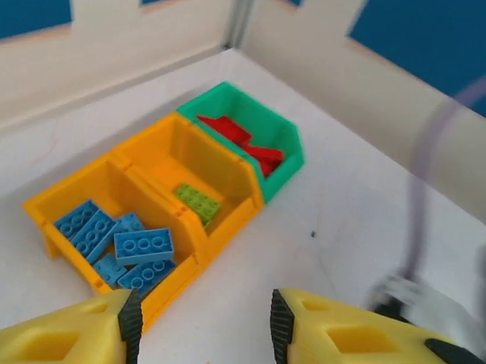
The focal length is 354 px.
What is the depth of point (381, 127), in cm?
68.5
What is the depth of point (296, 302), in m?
0.080
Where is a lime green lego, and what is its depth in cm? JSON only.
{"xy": [197, 202], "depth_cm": 48.8}
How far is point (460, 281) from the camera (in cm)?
50.0
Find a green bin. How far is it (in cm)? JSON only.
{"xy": [285, 170], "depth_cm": 52.1}
